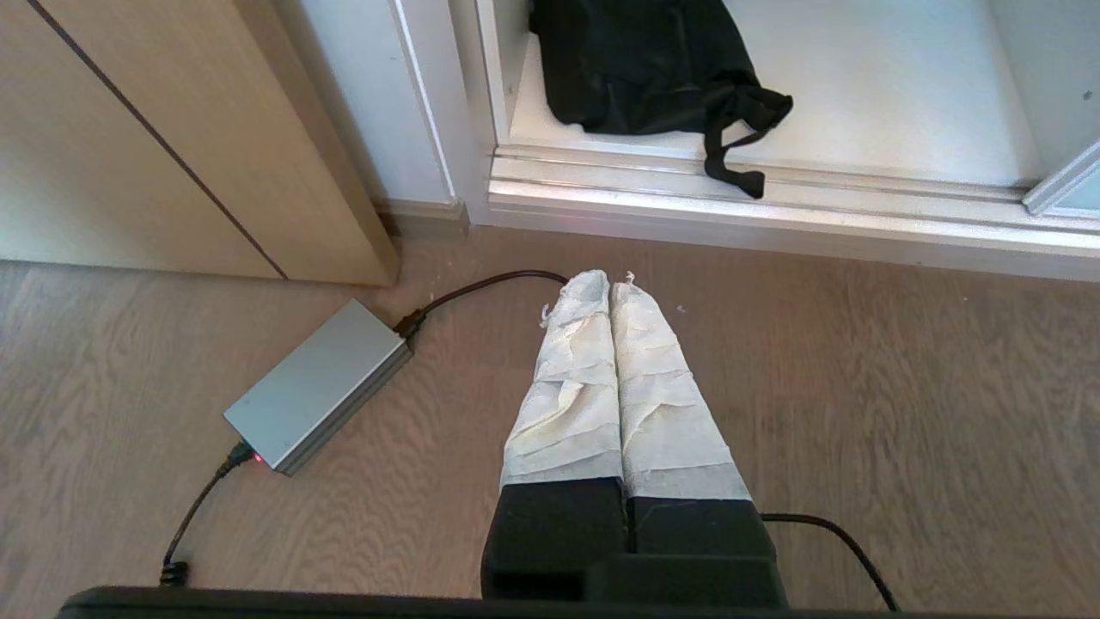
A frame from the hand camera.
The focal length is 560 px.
Operator: is the silver-grey power adapter seen at column 303, row 401 narrow enough for a gripper opening of 51 millimeters? True or false?
Robot: False
Operator: To land on the silver-grey power adapter seen at column 303, row 401, should the black bag seen at column 647, row 65 move up or down on screen?
Robot: Down
Operator: If the silver-grey power adapter seen at column 303, row 401 stays put, which way does the black bag seen at column 647, row 65 go to reach it, right or left?
Robot: Left
